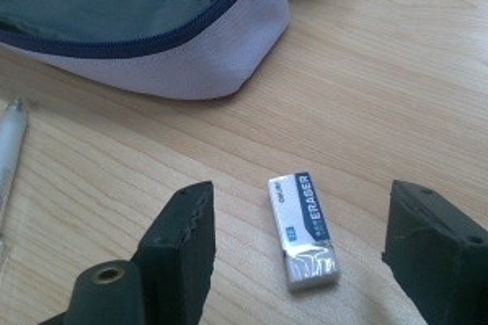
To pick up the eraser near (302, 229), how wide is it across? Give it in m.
I'd estimate 0.017 m.
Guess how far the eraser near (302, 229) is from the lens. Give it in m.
About 0.127 m from the camera.
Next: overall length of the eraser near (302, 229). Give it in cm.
Around 4.3 cm long.
